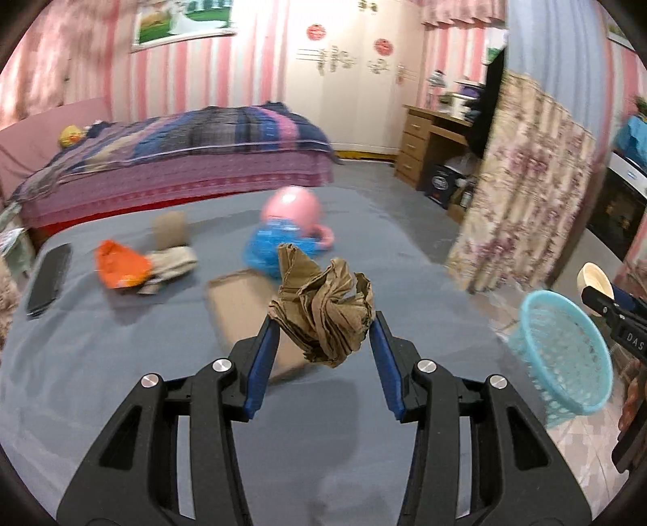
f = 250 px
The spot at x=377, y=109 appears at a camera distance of 2.368m.
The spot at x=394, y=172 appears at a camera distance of 2.369m.
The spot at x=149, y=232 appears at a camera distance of 0.336m.
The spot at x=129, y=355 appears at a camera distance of 0.186m.
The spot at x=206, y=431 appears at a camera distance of 0.046m.
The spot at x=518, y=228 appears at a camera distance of 0.808m.
